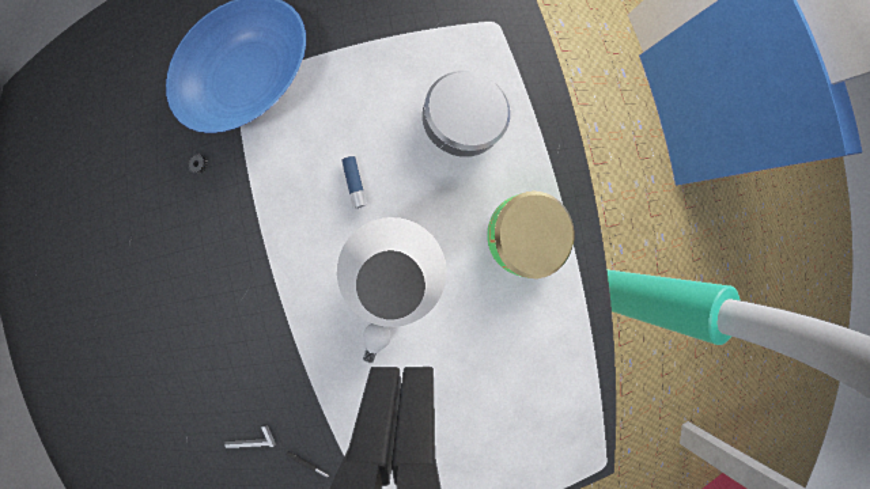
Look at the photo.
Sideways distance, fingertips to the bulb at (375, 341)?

4.3 centimeters left, approximately.

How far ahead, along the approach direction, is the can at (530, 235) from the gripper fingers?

22.5 centimeters in the pointing direction.

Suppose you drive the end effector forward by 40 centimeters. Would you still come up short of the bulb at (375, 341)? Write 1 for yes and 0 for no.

0

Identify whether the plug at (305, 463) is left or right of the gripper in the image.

My answer: left.

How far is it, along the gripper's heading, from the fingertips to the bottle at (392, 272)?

The bottle at (392, 272): 5.5 centimeters.

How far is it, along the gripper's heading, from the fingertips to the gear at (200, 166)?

Around 23.3 centimeters forward.

